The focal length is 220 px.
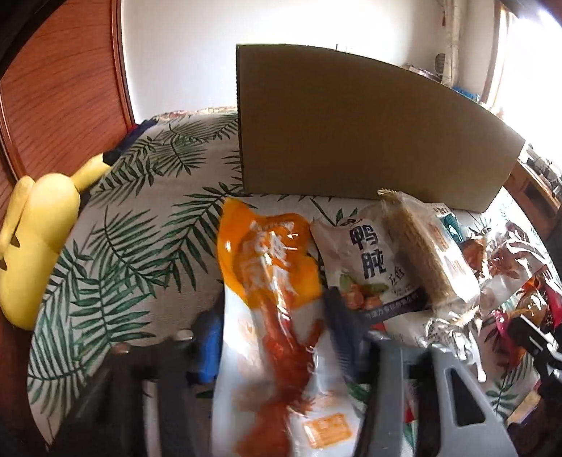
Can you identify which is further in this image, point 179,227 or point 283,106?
point 179,227

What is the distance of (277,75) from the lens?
0.358 feet

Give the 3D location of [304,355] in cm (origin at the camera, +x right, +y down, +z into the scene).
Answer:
(1.0, 5.6, 8.7)

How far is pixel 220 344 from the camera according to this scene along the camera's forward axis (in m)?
0.080

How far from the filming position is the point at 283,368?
0.083 meters

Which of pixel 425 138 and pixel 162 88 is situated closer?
pixel 425 138

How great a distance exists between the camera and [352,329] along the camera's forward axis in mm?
77

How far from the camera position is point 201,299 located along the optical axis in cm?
11.9

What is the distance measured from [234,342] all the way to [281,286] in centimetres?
3.6

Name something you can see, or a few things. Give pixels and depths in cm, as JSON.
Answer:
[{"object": "orange packet", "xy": [272, 291], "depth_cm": 10.3}]

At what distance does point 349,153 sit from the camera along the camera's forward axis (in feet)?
0.496

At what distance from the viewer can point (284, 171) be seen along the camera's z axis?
0.544 ft

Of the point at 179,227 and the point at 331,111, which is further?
the point at 179,227

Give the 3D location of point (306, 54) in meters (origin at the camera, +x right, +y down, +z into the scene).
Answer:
(0.015, -0.099, 0.098)

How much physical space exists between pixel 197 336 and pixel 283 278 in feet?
0.173

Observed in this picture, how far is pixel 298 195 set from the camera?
0.184 m

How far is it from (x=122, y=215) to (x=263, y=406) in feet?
0.597

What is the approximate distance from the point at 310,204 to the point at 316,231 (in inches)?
1.72
